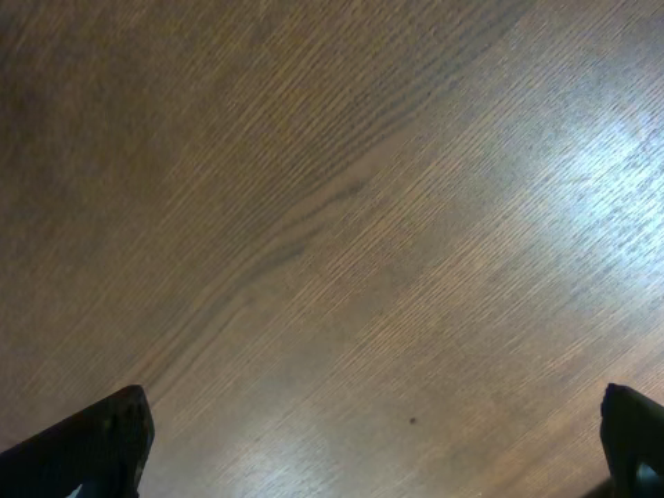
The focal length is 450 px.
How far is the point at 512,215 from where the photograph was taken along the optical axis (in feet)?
0.84

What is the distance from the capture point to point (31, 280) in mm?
274

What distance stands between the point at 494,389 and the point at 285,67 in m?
0.25

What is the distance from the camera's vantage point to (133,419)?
0.310 ft

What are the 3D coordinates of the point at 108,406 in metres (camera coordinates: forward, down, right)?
(0.088, 0.030, -0.042)

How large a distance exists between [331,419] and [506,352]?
13.0 centimetres

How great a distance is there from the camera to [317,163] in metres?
0.25

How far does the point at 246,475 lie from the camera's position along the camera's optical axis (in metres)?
0.34

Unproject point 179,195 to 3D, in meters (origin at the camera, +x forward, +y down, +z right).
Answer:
(0.254, -0.029, -0.084)

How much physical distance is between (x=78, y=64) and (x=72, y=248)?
10.1 cm

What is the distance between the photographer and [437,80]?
0.754 ft

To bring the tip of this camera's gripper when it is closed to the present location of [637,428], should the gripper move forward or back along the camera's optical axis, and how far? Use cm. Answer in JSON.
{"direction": "back", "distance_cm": 1.9}

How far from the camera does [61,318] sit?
0.28m

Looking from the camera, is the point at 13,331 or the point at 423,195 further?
the point at 13,331

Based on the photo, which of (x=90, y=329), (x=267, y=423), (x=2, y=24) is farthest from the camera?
(x=267, y=423)

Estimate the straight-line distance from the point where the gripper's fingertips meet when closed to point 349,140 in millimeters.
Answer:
174

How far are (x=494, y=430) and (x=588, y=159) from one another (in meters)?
0.20

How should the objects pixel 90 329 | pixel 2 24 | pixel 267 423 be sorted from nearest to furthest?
pixel 2 24 → pixel 90 329 → pixel 267 423

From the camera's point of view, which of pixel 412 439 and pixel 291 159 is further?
pixel 412 439

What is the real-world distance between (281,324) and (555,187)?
0.18 meters

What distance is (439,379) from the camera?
0.997ft

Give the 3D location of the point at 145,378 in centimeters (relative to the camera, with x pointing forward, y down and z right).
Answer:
(30.2, 8.4, -12.0)

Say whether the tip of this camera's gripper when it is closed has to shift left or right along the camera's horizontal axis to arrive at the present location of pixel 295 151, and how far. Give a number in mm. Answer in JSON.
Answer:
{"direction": "left", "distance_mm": 27}

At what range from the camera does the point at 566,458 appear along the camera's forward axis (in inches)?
13.17

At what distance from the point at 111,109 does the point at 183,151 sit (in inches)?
1.55

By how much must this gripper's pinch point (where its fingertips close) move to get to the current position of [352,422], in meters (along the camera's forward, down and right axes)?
(0.223, 0.088, 0.007)

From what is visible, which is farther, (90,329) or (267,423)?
(267,423)
